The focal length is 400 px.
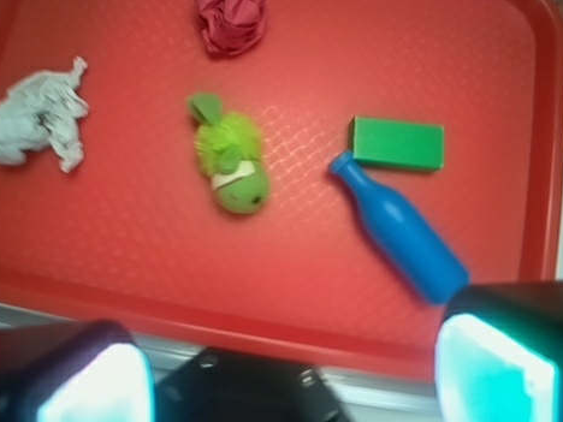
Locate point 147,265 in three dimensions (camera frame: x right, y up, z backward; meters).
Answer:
(-0.084, -0.034, -0.249)

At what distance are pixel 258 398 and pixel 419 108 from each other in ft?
0.701

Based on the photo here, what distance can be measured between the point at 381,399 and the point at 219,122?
19.9cm

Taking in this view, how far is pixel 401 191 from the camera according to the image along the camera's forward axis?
26.1 cm

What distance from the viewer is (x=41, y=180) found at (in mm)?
251

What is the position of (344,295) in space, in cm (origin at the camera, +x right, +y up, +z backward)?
(4.0, -5.4, -25.3)

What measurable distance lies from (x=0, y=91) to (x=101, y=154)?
0.083m

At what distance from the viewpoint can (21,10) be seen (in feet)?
0.863

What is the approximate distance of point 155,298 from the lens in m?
0.248

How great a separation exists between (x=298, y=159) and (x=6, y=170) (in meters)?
0.188

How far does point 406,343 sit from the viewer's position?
251mm

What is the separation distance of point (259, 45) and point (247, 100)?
0.041m

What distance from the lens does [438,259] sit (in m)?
0.231

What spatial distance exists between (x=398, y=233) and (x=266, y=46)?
0.505 ft

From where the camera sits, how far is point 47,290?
9.34 inches

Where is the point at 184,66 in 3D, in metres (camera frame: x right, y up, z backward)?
(-0.065, 0.096, -0.264)

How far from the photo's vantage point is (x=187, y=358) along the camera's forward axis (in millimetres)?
245

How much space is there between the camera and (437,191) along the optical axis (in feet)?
0.862
